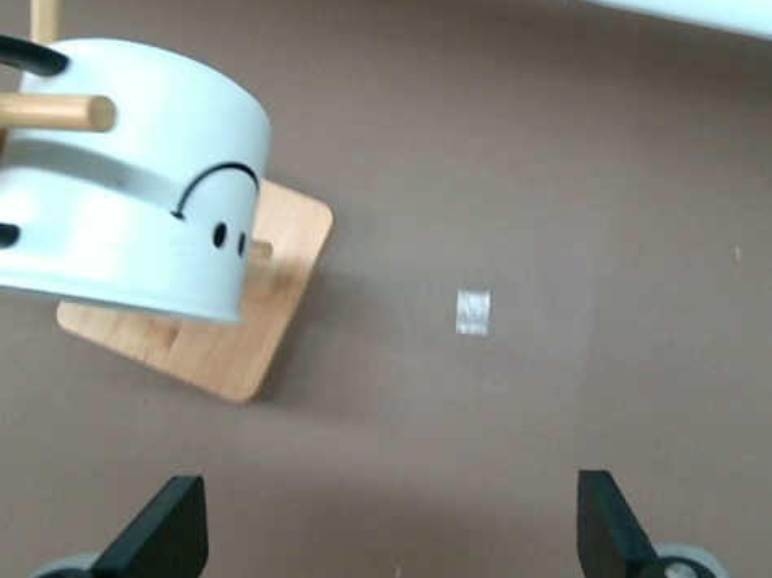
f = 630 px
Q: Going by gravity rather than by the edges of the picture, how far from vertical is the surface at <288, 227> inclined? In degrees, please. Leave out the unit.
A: 90
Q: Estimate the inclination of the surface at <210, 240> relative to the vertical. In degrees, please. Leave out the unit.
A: 26
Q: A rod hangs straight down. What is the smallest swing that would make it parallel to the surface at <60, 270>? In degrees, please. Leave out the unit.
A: 78
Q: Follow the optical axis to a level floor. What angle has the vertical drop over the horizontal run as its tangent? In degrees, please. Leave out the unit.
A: 81
